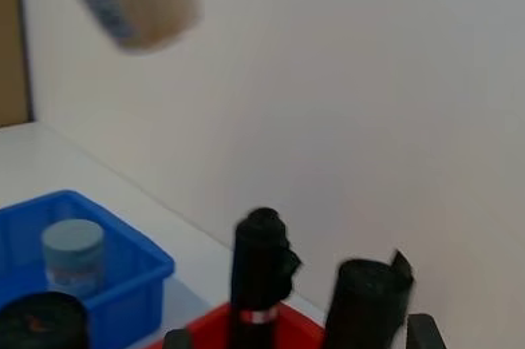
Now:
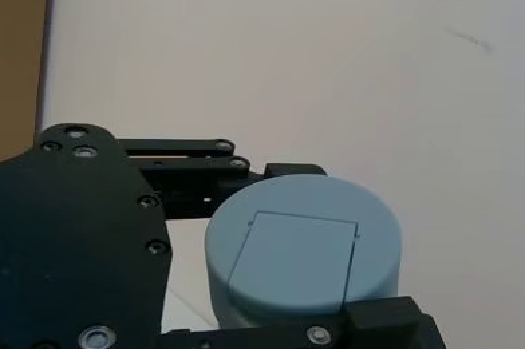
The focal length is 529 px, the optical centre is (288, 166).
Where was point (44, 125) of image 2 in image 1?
[32, 73]
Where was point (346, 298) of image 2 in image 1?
moved
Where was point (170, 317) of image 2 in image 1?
[156, 219]
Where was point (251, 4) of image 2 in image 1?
out of view
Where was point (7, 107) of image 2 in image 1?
out of view
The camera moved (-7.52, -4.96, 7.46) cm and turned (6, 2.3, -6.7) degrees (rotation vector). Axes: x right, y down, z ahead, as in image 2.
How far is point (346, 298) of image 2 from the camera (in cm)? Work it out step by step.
In image 1: it moved, so can't triangulate
Estimated depth ≈ 12.0 cm
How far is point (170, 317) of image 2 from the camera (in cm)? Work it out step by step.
In image 1: (156, 219)
Lens distortion: small
With the camera's turn undone = (156, 219) rotated by (-6, -2.3, 6.7) degrees = (122, 259)
Shift in y = 259 − 317 = -58 px
Pixels from centre = 259 − 166 = 93 px
Depth = (focal length × move down − pixels from centre × move ahead) ÷ shift = (529 × (-4.96) − 93 × 7.46) ÷ (-58) = (-2623.84 − 693.78) ÷ (-58) = -3317.62 ÷ (-58) = 57.2 cm
